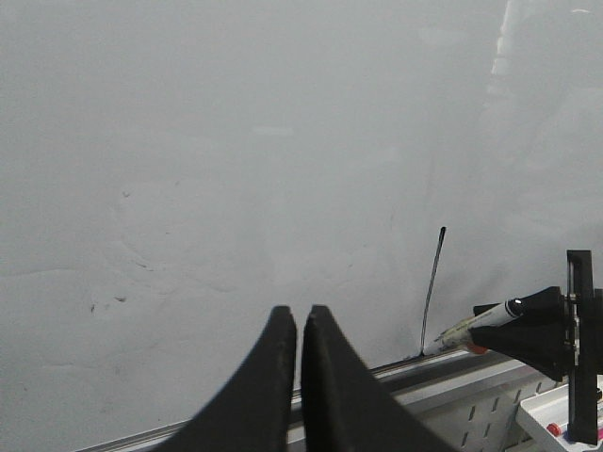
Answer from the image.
1. Tell me the distance from the camera to pixel (x=117, y=32).
The range from the camera to pixel (x=117, y=32) is 26.2 cm.
2. Which one is farther, camera-wise: pixel (x=386, y=422) or pixel (x=465, y=128)?
Between pixel (x=465, y=128) and pixel (x=386, y=422), the one that lies farther from the camera is pixel (x=465, y=128).
3. Please determine how far apart pixel (x=465, y=128) and pixel (x=302, y=154) are.
The segment joining pixel (x=465, y=128) and pixel (x=302, y=154) has a length of 15.2 cm.
4. Which one is farther, camera-wise: pixel (x=453, y=73) or pixel (x=205, y=71)?
Of pixel (x=453, y=73) and pixel (x=205, y=71), the one farther from the camera is pixel (x=453, y=73).
5. camera to pixel (x=349, y=46) distance pls
From the lens, pixel (x=349, y=46) is about 32.1 cm away.
6. In this image, is pixel (x=302, y=154) over 20 cm away from the camera? Yes or no?
Yes
